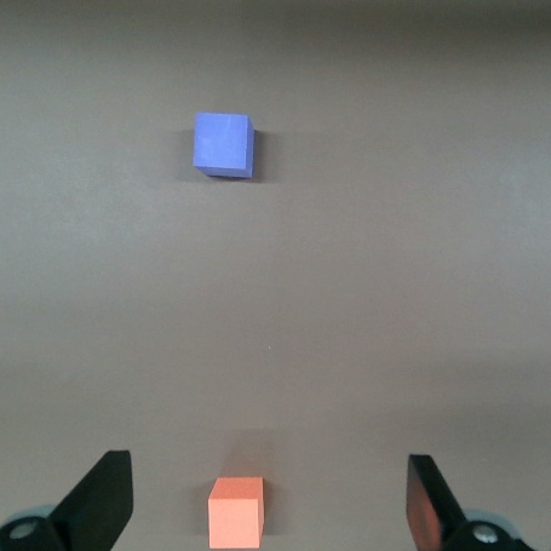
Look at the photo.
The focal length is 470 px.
how wide the orange block at pixel (236, 512) is? Answer in cm. Format: JSON -> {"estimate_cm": 6.9}
Report the depth value at the orange block at pixel (236, 512). Answer in cm. Format: JSON -> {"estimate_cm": 56.9}
From the camera, how far is the purple block at pixel (223, 144)? Answer in cm. Format: JSON -> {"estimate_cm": 52.9}
